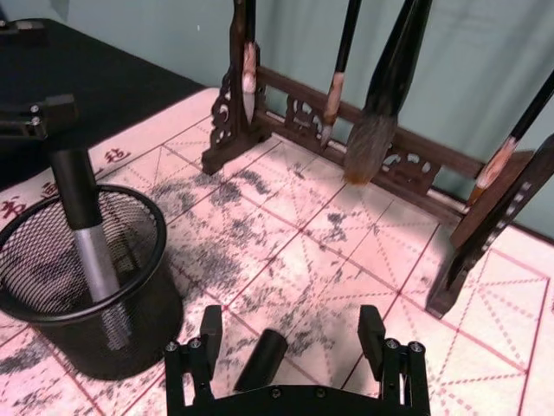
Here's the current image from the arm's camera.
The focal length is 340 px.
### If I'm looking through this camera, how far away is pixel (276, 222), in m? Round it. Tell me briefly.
From the lens, pixel (276, 222) is about 0.32 m away.

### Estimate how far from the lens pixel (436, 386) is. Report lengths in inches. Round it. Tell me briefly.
The distance from the camera to pixel (436, 386) is 9 in.

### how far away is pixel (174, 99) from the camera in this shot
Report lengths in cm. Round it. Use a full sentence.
The estimated depth of pixel (174, 99) from the camera is 46 cm.

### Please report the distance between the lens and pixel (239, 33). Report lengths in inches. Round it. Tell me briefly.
The z-distance from the camera to pixel (239, 33) is 11 in.

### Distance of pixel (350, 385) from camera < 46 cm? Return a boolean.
True

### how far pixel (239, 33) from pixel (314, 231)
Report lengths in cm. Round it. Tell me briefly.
Pixel (239, 33) and pixel (314, 231) are 18 cm apart.

